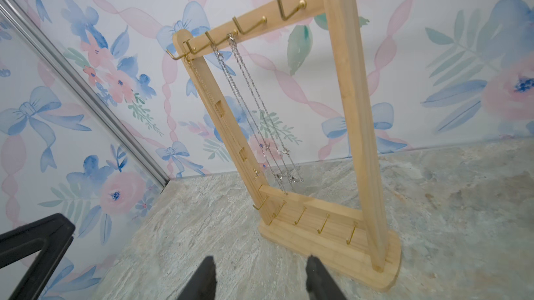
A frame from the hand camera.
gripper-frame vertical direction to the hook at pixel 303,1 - up
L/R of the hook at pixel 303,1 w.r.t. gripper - right
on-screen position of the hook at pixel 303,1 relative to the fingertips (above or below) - above
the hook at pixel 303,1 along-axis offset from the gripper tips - 14 centimetres
